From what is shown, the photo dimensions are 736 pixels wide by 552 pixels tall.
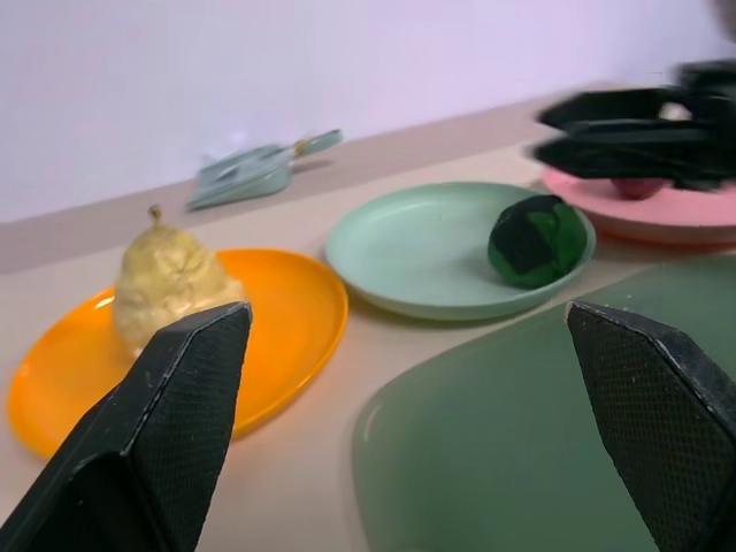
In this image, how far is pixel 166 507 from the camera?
0.203 ft

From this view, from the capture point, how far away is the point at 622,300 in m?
0.27

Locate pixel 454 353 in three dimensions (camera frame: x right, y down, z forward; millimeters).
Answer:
(48, 42, 252)

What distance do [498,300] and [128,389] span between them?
0.22m

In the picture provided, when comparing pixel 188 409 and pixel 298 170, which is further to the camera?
pixel 298 170

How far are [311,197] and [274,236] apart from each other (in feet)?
0.31

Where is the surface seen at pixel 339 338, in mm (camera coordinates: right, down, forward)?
(-16, 35, 259)

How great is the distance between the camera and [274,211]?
479 millimetres

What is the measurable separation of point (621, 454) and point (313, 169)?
1.784 ft

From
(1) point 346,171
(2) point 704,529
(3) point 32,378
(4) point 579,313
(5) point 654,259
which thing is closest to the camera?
(2) point 704,529

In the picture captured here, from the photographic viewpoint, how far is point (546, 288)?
267mm

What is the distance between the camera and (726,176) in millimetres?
227

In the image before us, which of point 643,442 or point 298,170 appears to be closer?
point 643,442

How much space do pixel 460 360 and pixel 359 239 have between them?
160 millimetres

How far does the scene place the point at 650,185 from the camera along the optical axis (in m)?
0.37

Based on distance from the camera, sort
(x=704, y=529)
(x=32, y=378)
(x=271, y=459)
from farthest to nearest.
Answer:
(x=32, y=378)
(x=271, y=459)
(x=704, y=529)

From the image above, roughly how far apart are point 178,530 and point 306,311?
0.23 m

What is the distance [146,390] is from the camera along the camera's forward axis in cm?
6.3

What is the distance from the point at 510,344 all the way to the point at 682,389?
0.19 meters

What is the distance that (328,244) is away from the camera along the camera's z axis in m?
0.35

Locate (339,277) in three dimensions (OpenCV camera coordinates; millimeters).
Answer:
(-20, 0, 314)

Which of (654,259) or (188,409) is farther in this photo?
(654,259)

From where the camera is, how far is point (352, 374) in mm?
249
